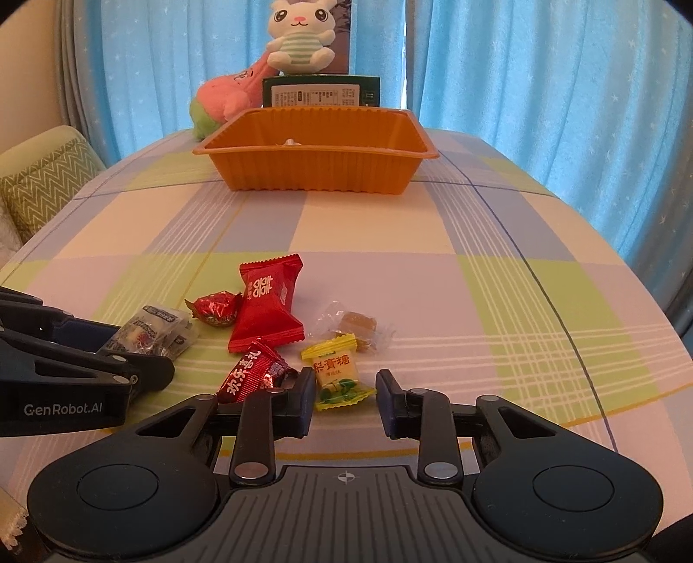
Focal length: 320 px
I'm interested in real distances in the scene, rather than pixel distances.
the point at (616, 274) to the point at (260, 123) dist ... 54.8 cm
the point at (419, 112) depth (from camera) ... 73.3 cm
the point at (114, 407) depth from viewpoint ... 9.4 cm
